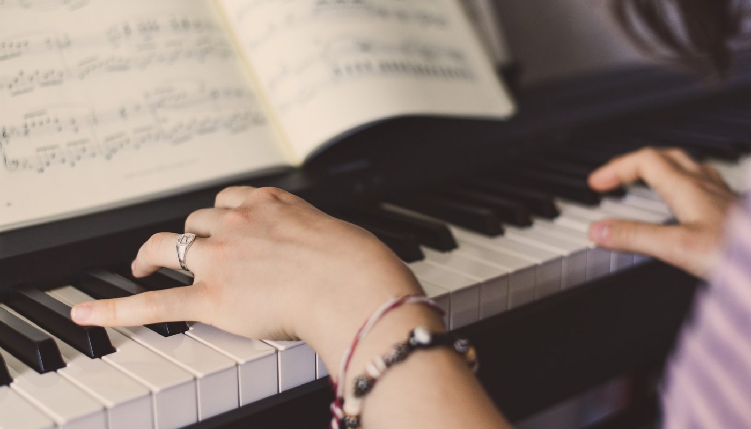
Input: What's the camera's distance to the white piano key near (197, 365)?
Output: About 46.7 cm.
